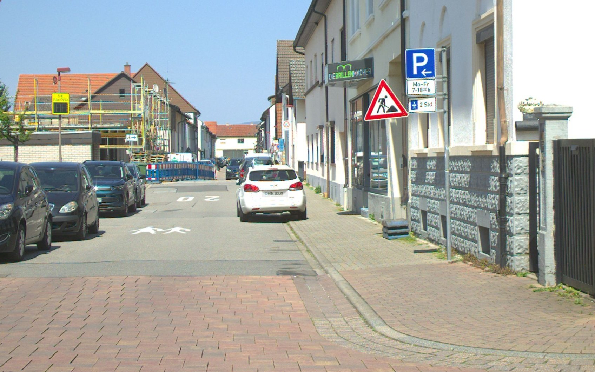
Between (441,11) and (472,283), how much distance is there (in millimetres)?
7164

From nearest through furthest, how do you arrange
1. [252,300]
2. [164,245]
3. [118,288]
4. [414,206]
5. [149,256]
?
[252,300] → [118,288] → [149,256] → [164,245] → [414,206]

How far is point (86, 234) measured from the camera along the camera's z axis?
24.8 meters

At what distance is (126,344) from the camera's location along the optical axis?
33.4 feet

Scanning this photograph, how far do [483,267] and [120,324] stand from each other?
6.18m

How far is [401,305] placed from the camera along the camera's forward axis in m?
12.6

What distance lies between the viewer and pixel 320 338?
34.6 feet

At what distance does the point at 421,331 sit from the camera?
1071 centimetres

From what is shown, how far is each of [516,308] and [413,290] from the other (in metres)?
2.38

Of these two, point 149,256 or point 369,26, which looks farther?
point 369,26

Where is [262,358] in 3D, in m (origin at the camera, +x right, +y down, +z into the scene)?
(-0.27, 1.32, 9.32)

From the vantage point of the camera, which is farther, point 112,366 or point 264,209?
point 264,209

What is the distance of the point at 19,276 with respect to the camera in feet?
55.0

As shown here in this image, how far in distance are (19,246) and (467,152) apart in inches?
277

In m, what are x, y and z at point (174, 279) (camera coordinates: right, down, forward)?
(-1.65, 1.26, 16.24)

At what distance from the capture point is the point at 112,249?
857 inches

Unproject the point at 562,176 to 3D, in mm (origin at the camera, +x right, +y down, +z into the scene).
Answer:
(2810, -97, 12786)

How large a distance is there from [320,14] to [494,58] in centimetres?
3190

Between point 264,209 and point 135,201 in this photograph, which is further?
point 135,201

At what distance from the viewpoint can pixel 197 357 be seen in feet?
31.1

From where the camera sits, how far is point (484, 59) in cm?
1650

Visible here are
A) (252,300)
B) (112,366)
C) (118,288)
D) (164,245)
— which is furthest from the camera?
(164,245)

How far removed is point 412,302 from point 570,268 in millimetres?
1688
